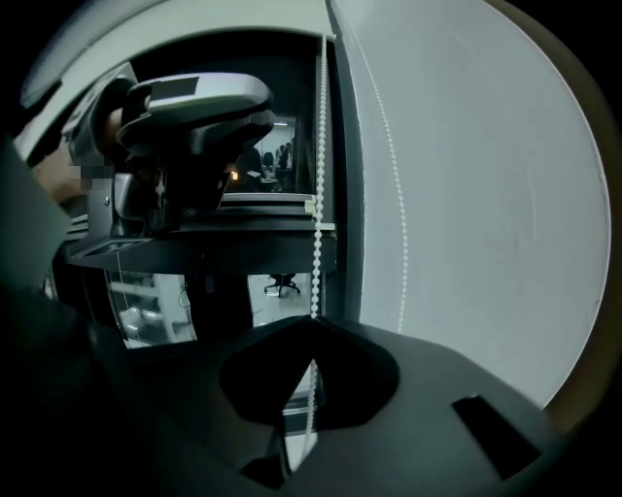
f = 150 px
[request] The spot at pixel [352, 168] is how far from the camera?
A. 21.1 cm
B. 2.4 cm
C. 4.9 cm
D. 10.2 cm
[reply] A
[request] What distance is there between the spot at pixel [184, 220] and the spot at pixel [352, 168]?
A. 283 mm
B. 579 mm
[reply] A
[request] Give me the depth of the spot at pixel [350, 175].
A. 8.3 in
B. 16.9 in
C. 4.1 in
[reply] A
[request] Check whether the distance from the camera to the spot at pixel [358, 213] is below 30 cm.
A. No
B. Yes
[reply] B
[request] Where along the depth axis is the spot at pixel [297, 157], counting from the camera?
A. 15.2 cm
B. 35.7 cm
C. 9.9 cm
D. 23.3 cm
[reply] D
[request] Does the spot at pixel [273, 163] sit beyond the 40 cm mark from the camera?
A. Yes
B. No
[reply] B
